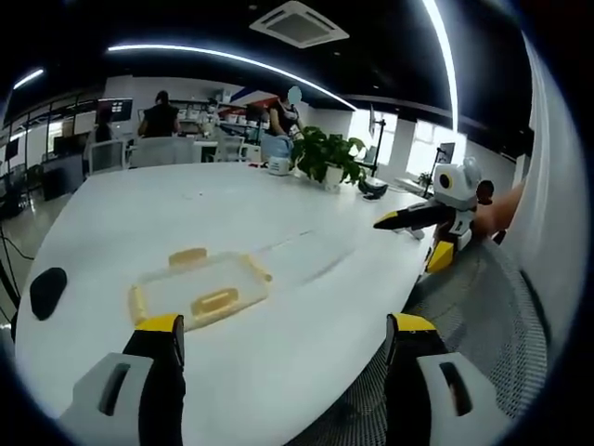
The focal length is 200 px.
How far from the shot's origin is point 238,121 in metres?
5.08

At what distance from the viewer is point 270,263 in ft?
1.07

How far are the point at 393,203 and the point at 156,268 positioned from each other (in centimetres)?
110.1

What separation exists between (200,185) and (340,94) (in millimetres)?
6454

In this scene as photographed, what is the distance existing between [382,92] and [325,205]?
19.045 ft

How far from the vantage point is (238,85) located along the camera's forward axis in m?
4.72

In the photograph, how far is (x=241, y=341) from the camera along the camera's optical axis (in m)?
0.18

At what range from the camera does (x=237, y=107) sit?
496.6 centimetres

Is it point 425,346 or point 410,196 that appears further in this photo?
point 410,196

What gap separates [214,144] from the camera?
2761mm

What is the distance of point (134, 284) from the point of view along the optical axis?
20.1 cm

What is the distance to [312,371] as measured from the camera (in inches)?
6.40

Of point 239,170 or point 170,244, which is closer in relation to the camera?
point 170,244

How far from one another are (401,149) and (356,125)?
5.887 ft

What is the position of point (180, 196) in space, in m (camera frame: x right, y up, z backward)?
(-0.340, 0.086, -0.521)

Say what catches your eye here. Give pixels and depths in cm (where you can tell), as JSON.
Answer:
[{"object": "white bench", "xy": [232, 214], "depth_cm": 47.6}, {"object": "white cup", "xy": [280, 167], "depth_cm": 100.0}, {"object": "grey mesh chair", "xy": [483, 325]}]

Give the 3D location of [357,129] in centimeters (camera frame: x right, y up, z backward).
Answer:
(220.1, 324.8, -588.7)

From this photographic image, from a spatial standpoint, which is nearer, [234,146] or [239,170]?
[239,170]
